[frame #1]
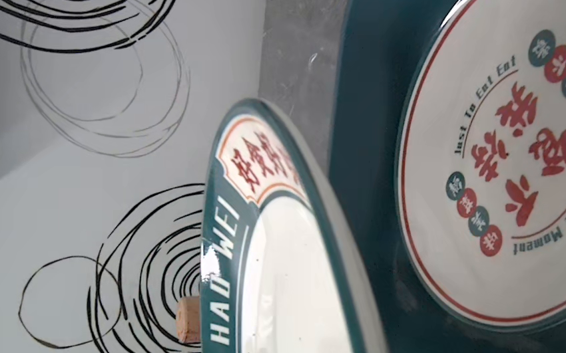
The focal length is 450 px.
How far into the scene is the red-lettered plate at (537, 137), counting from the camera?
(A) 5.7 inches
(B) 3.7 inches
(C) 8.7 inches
C
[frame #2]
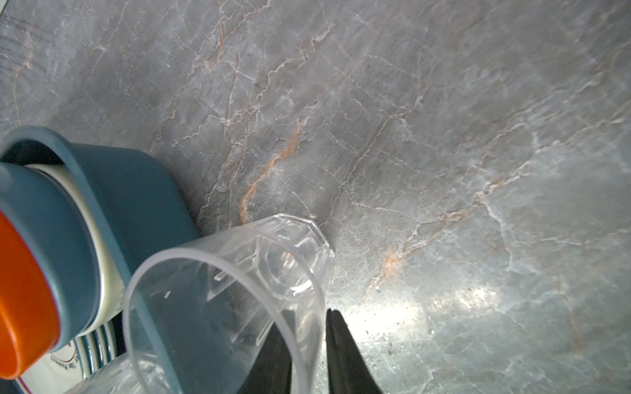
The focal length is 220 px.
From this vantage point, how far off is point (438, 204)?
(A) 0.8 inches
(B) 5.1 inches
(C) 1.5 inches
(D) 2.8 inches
B
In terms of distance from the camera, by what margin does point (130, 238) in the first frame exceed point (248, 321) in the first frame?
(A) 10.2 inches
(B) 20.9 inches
B
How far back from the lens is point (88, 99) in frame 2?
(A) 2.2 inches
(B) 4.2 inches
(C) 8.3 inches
C
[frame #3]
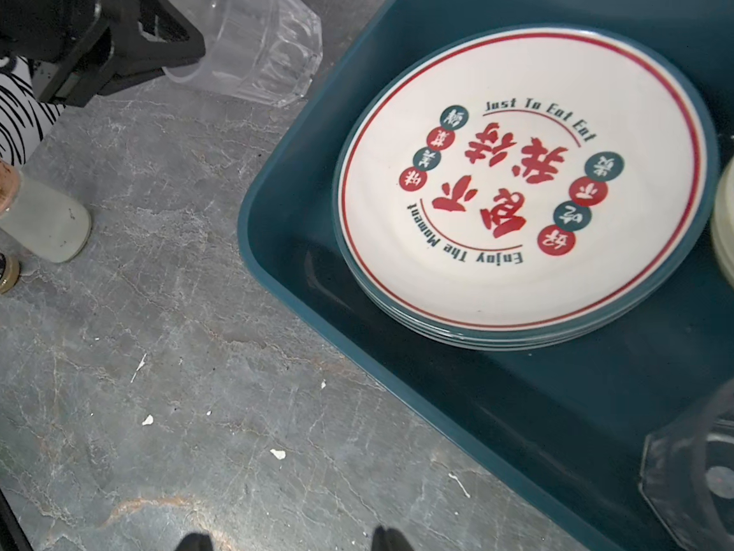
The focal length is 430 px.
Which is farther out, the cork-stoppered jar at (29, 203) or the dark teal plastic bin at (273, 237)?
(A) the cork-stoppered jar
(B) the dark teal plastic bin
A
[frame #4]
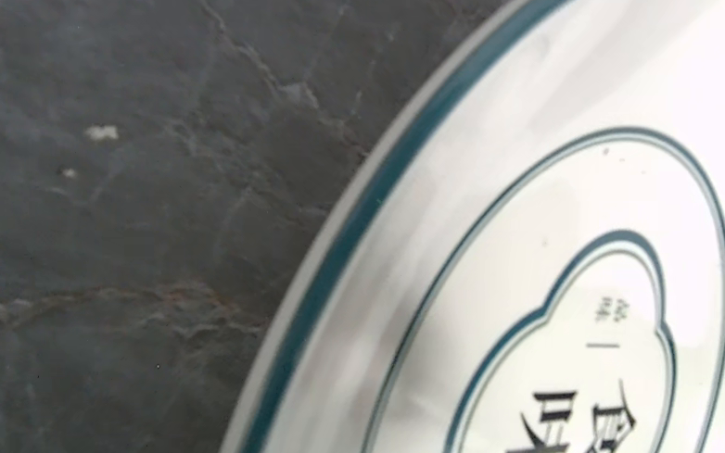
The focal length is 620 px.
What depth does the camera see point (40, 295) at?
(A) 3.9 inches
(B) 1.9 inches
A
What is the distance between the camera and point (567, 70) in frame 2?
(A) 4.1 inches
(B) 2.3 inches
A
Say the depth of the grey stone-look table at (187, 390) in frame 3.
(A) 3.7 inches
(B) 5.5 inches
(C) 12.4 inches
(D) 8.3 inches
C
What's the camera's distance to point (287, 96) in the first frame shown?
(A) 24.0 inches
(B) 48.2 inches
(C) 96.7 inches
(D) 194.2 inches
A
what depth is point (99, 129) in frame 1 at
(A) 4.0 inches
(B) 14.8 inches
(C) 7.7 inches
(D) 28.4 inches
D
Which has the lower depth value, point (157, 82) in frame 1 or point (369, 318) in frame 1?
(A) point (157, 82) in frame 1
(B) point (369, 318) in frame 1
B
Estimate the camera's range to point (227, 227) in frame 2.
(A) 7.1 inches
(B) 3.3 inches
A
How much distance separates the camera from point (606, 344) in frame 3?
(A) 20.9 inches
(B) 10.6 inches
B
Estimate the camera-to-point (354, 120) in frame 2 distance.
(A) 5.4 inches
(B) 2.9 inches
A
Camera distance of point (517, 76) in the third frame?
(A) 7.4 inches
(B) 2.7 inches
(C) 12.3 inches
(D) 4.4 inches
C
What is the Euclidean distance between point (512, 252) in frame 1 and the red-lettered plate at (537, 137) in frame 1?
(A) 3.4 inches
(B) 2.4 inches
B
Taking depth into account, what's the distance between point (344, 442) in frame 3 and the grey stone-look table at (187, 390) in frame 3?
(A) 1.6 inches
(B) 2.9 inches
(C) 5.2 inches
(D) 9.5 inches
C
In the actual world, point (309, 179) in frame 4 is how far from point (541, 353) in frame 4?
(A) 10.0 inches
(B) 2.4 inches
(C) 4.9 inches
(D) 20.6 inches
B
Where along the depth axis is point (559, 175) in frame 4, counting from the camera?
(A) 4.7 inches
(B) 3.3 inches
A
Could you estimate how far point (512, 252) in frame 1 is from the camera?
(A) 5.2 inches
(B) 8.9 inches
B
